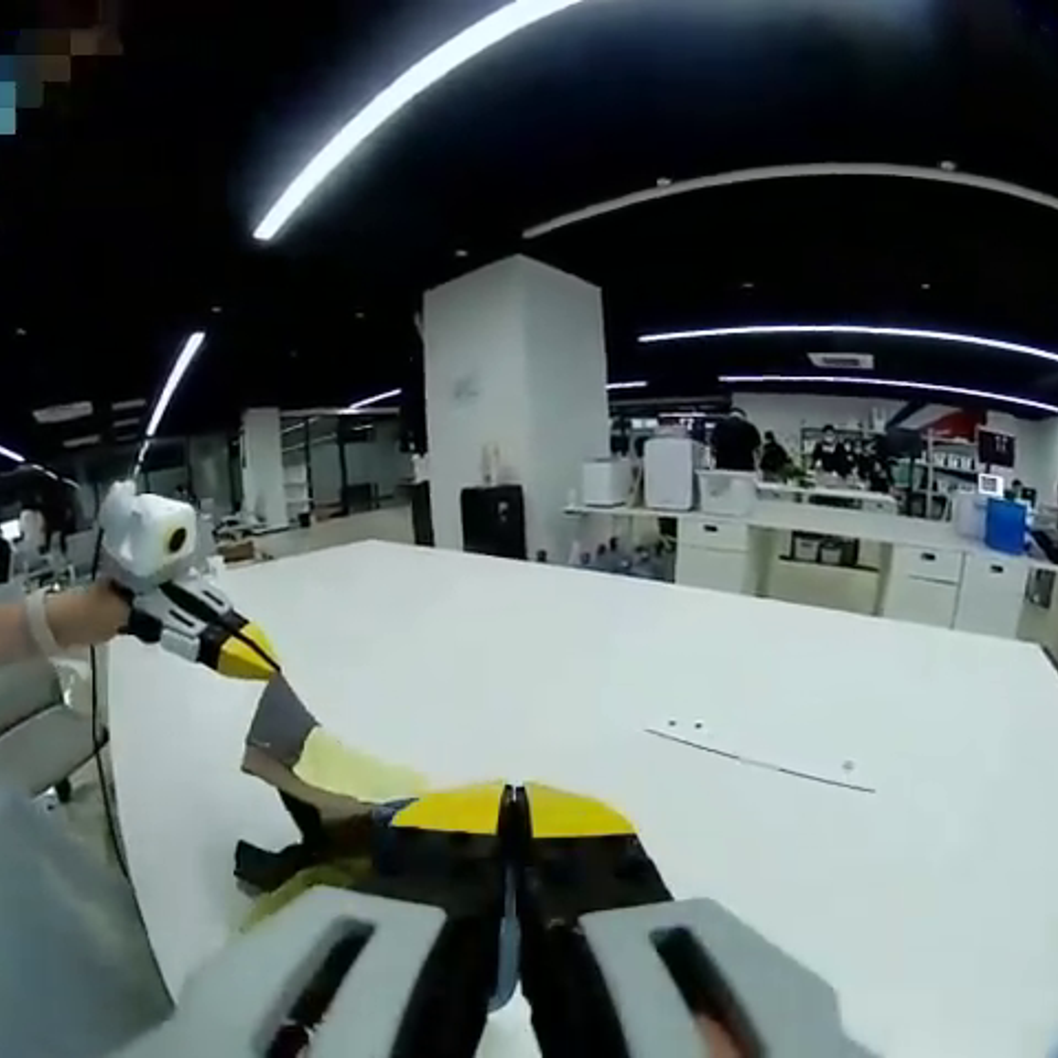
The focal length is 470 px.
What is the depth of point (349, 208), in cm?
203.8
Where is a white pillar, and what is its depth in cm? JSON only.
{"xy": [514, 408], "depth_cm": 285.6}
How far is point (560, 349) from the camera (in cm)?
299.5
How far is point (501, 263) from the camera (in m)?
2.682
